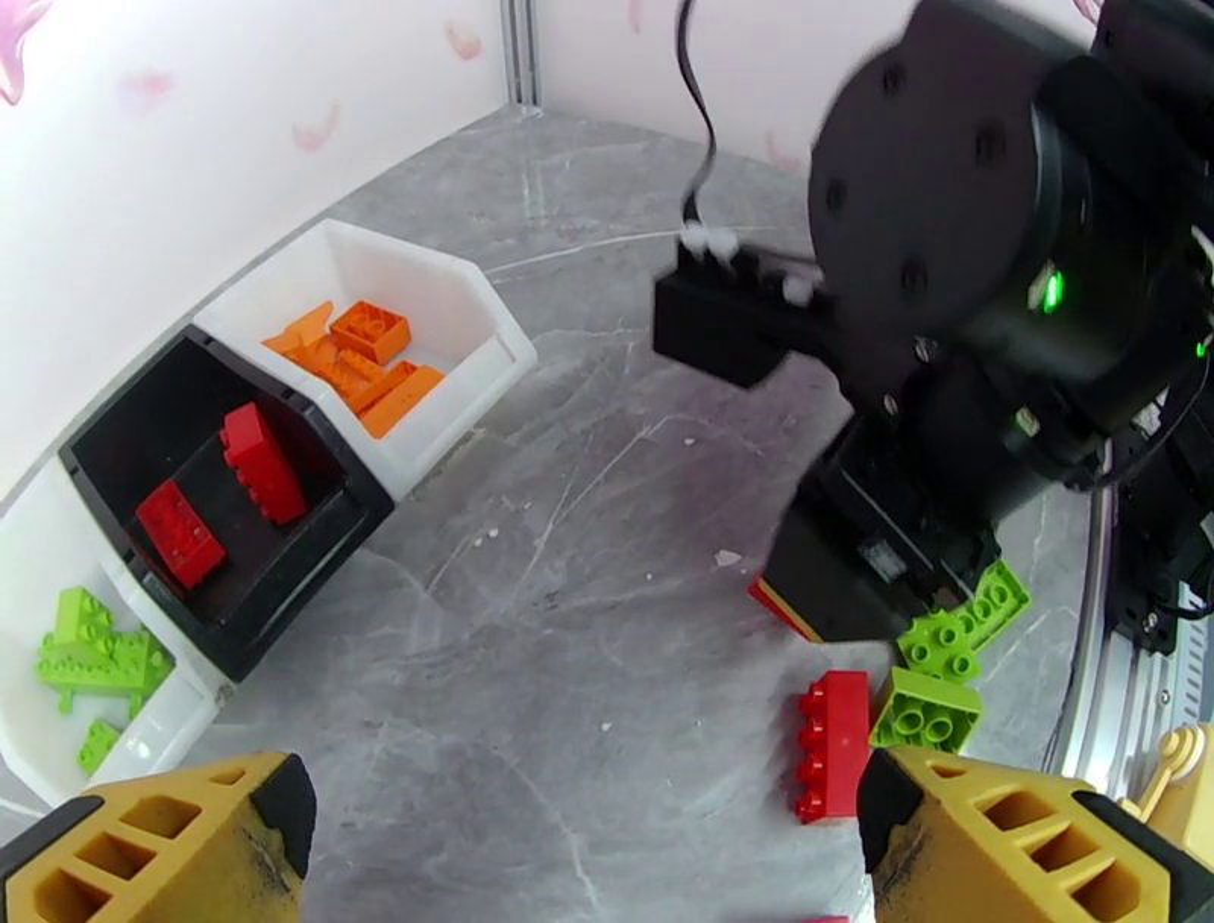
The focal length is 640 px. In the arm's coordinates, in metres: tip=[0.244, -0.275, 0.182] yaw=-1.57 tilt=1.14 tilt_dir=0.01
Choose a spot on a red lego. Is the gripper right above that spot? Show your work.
Red lego: at (255, 456)
Where the gripper would land: (602, 858)
Gap right in the image ≈ -0.170 m
Gap up in the image ≈ 0.167 m
Image right, in the arm's axes = (cos(yaw), sin(yaw)) = (cos(-1.57), sin(-1.57)) = (0.001, -1.000)
Image up, in the arm's axes = (-sin(yaw), cos(yaw)) = (1.000, 0.001)
Move = gap right · image right + gap up · image up = -0.170 · (0.001, -1.000) + 0.167 · (1.000, 0.001) = (0.167, 0.170) m
New position = tip + move = (0.244, -0.275) + (0.167, 0.170) = (0.411, -0.105) m
Distance to move = √(0.167² + 0.170²) = 0.238 m
Lined up (within 0.02 m)? 0.238 ≥ 0.02, so no
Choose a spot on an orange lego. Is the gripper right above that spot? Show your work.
Orange lego: at (372, 331)
Where the gripper would land: (602, 858)
Gap right in the image ≈ -0.147 m
Gap up in the image ≈ 0.303 m
Image right, in the arm's axes = (cos(yaw), sin(yaw)) = (cos(-1.57), sin(-1.57)) = (0.001, -1.000)
Image up, in the arm's axes = (-sin(yaw), cos(yaw)) = (1.000, 0.001)
Move = gap right · image right + gap up · image up = -0.147 · (0.001, -1.000) + 0.303 · (1.000, 0.001) = (0.303, 0.147) m
New position = tip + move = (0.244, -0.275) + (0.303, 0.147) = (0.547, -0.128) m
Distance to move = √(0.303² + 0.147²) = 0.337 m
Lined up (within 0.02 m)? 0.337 ≥ 0.02, so no
